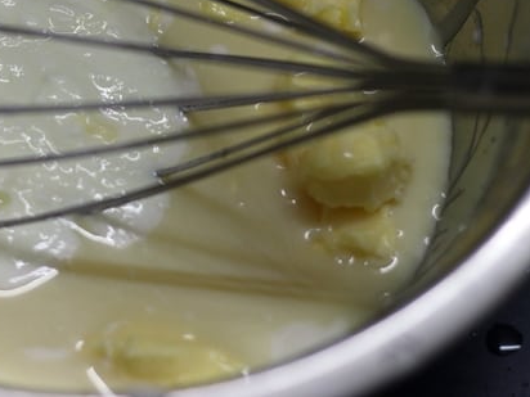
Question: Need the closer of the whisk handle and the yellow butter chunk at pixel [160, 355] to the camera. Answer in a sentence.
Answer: Depth-wise, of the whisk handle and the yellow butter chunk at pixel [160, 355], the nearer is the whisk handle.

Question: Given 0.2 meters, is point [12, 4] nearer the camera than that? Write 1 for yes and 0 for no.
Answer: 0

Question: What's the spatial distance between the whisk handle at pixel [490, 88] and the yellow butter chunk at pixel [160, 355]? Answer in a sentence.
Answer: The 3D distance between the whisk handle at pixel [490, 88] and the yellow butter chunk at pixel [160, 355] comes to 0.090 meters.

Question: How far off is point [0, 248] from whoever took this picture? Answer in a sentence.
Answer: Relative to the camera, point [0, 248] sits at a depth of 0.340 meters.

